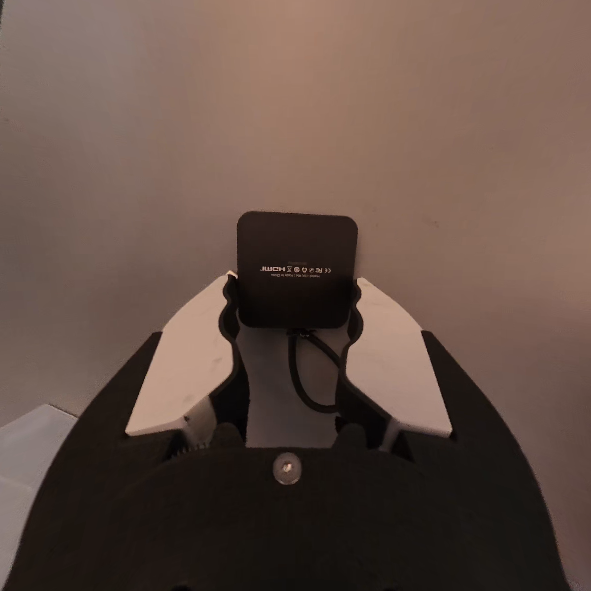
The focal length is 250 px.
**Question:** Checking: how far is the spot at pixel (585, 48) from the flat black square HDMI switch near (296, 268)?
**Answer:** Around 16.3 cm

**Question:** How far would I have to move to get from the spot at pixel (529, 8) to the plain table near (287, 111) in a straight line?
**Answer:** Around 11.3 cm

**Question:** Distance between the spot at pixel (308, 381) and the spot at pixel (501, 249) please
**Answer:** Around 13.9 cm

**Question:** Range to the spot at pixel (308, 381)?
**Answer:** Around 17.0 cm

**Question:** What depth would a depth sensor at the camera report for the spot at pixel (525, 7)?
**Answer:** Around 10.9 cm

